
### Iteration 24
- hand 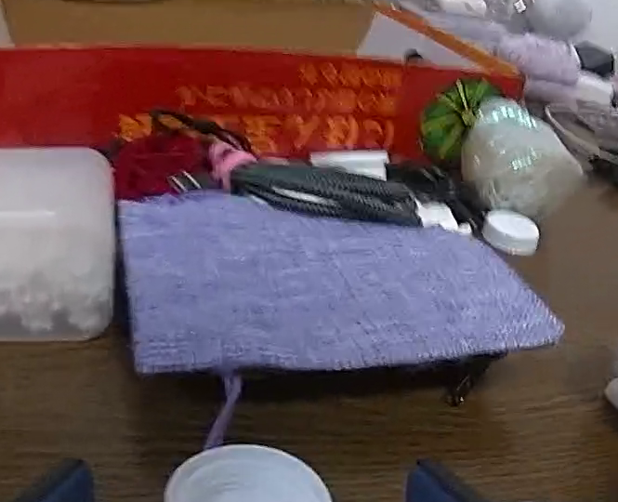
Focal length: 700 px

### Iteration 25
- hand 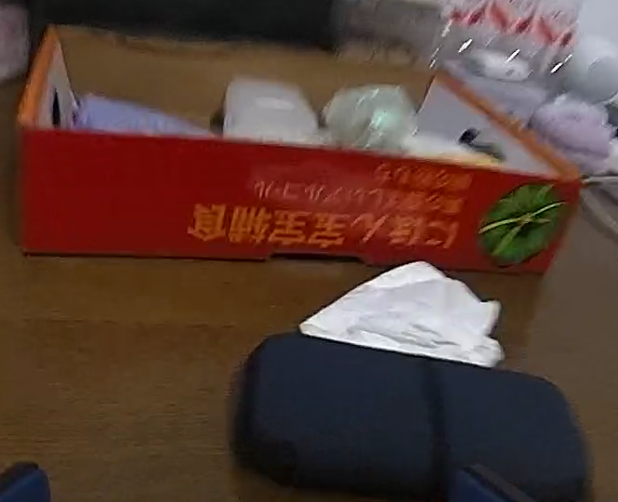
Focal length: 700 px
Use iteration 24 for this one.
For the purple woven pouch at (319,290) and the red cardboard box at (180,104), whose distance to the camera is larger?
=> red cardboard box
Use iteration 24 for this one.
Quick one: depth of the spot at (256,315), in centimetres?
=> 20.9
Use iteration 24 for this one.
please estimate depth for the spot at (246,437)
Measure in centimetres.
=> 20.1
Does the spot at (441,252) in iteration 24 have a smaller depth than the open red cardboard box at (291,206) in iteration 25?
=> Yes.
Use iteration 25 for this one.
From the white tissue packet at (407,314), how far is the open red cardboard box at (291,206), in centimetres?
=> 8.1
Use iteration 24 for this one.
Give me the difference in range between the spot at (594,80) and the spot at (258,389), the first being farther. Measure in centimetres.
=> 47.6
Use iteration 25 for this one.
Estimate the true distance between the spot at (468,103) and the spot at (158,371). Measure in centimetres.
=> 36.2
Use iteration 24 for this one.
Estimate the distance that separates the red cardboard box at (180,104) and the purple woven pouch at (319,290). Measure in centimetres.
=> 16.7
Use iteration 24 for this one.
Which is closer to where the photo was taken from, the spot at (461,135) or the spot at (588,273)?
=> spot at (588,273)
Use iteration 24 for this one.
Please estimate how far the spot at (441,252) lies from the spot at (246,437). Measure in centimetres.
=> 10.5
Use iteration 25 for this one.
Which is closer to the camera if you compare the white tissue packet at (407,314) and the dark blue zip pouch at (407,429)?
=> dark blue zip pouch
